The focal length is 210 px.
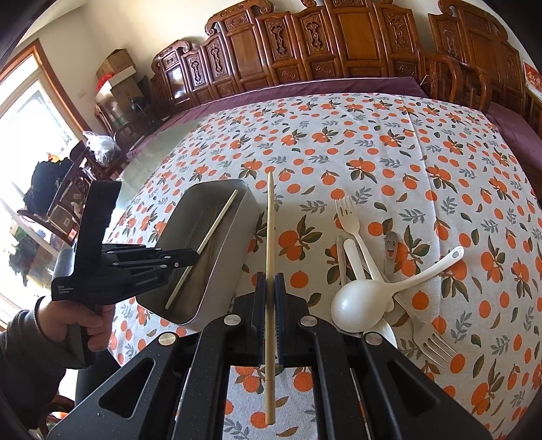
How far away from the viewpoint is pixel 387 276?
0.20 m

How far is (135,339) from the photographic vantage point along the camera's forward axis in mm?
249

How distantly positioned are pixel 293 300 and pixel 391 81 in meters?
1.17

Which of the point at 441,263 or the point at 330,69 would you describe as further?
the point at 330,69

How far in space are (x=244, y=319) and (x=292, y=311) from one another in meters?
0.02

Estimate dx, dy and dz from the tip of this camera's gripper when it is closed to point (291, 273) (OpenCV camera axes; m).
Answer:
(0.025, 0.017, 0.115)

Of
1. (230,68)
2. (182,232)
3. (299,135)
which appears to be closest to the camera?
(182,232)

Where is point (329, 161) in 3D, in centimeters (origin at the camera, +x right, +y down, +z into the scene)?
(10.3, -11.6, 33.8)

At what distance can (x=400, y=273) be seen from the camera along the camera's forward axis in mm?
197

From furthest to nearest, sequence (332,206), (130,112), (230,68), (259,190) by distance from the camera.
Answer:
(130,112), (230,68), (259,190), (332,206)

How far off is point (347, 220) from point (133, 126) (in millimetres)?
1964

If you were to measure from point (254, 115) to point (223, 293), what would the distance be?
536mm

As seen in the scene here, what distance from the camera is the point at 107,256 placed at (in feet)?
0.53

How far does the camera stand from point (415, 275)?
0.19 meters

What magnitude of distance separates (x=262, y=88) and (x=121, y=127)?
4.153 feet

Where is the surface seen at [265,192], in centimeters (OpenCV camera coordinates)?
(-0.7, -6.0, 34.2)

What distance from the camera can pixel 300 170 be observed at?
346 millimetres

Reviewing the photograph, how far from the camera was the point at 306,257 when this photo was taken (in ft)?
0.82

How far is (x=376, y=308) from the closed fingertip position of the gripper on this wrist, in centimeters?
11.6

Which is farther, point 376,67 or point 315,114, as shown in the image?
point 376,67

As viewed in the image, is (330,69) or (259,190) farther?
(330,69)

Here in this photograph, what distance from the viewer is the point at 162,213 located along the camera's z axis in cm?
41.4

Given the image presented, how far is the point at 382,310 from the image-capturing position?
16.9 cm

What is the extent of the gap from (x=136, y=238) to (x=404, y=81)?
1277 millimetres

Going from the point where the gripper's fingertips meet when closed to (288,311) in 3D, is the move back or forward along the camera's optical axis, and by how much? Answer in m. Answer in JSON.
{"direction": "back", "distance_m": 0.042}

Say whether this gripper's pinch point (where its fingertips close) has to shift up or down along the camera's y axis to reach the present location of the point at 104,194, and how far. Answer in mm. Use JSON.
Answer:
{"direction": "up", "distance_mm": 64}

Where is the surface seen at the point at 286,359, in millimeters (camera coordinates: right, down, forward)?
(6, 48, 66)
